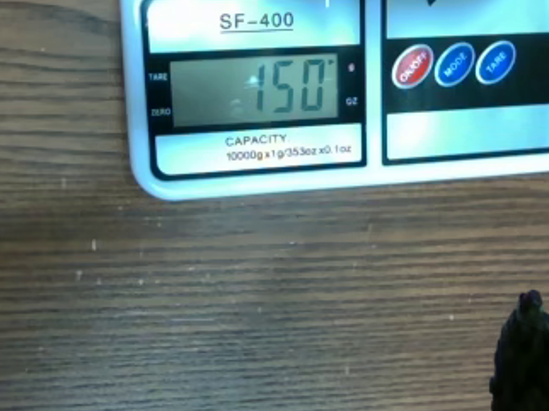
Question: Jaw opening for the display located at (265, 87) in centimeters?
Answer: About 2.0 centimeters

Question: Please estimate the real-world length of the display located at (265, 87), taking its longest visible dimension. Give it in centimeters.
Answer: About 5.1 centimeters

